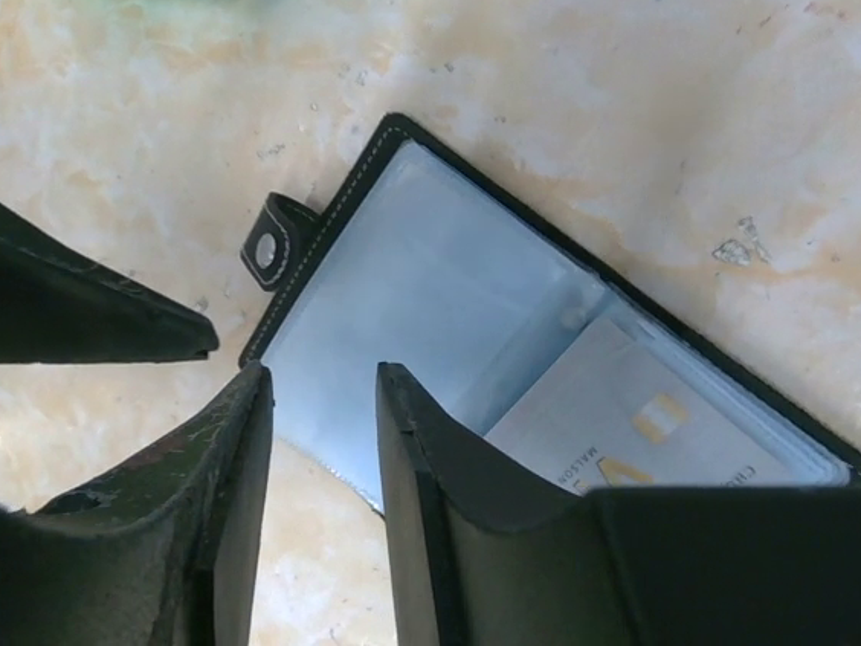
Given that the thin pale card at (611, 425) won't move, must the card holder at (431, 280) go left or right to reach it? right
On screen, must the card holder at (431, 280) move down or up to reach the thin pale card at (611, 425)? down
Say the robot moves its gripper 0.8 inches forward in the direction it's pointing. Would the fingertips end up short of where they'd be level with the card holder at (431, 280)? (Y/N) Y
